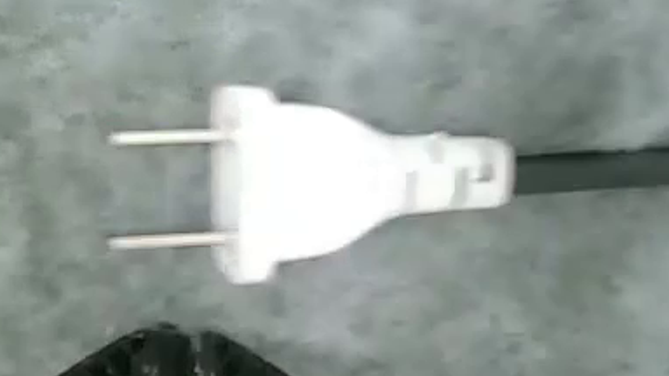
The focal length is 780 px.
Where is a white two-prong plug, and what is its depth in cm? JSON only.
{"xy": [305, 178], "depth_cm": 10.3}
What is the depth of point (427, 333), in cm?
12.5
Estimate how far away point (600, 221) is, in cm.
11.9
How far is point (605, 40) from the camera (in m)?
0.106
